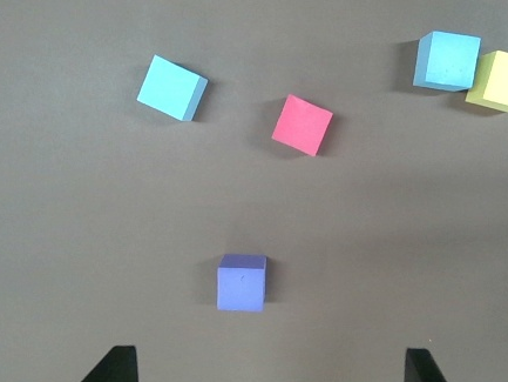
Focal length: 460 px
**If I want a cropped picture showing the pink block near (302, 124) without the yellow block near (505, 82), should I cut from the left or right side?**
right

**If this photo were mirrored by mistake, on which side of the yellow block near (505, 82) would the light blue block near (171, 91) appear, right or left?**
right

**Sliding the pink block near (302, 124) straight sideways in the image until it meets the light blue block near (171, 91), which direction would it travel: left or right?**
left

